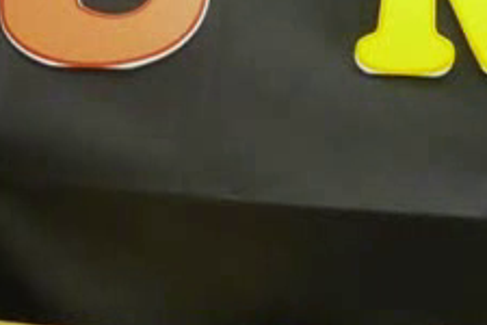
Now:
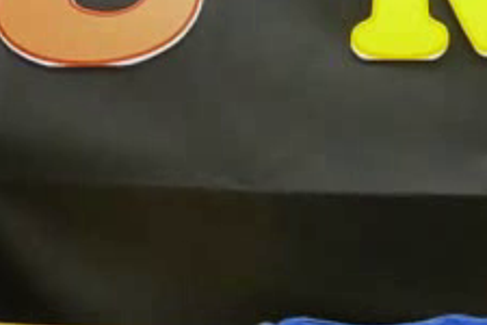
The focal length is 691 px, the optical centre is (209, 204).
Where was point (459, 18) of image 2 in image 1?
[467, 35]
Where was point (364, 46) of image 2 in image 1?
[369, 60]
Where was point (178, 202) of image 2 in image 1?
[172, 208]
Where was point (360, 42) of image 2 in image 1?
[364, 55]
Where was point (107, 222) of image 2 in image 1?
[100, 224]
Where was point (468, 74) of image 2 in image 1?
[473, 93]
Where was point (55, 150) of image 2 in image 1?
[53, 150]
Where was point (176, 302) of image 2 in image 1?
[164, 308]
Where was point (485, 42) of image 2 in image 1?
out of view
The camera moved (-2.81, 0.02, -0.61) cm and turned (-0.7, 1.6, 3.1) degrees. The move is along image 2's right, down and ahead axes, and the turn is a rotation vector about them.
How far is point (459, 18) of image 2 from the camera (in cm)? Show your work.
Match in image 1: (467, 35)
Lens distortion: too large to triangulate
Estimated depth: about 71.6 cm
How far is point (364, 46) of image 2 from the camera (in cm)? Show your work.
Match in image 1: (369, 60)
Lens distortion: too large to triangulate
Estimated depth: about 73.7 cm
